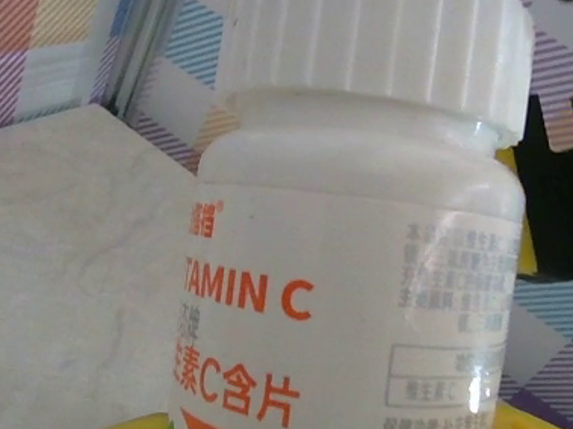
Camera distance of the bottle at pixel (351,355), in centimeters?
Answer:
6.5 cm
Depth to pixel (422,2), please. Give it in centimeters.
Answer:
6.7 cm
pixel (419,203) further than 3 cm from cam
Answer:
yes
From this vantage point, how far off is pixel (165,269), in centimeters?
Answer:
58.2 cm
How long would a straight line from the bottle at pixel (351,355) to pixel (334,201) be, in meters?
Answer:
0.017 m
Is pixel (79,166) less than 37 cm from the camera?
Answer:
no
